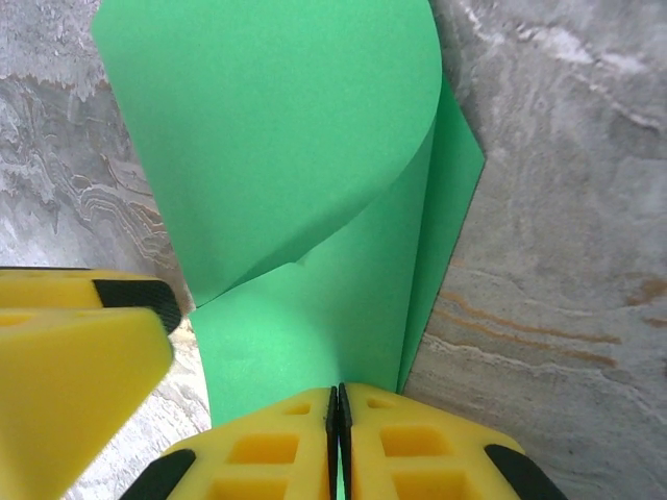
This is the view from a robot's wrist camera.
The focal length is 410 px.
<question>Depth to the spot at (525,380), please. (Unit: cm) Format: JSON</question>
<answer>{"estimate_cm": 7.0}</answer>
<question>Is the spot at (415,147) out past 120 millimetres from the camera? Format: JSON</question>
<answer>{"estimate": false}</answer>
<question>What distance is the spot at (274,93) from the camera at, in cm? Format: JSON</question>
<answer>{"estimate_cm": 9.3}</answer>
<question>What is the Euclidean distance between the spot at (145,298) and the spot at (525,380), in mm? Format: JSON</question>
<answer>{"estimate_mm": 105}</answer>
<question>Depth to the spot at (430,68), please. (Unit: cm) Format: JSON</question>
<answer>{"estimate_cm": 7.0}</answer>
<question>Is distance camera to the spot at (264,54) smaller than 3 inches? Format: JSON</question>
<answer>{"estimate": false}</answer>
